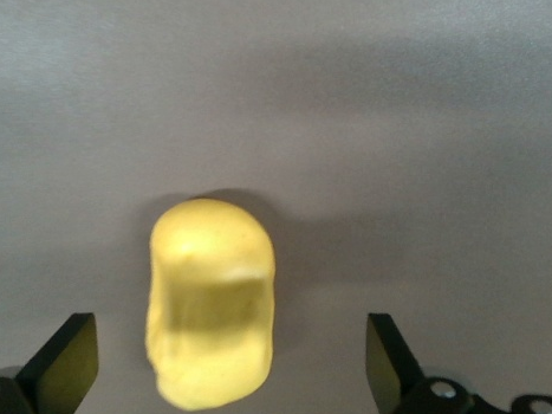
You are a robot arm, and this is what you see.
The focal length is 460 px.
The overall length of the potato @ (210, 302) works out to 3 inches.
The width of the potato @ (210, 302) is 2 inches.
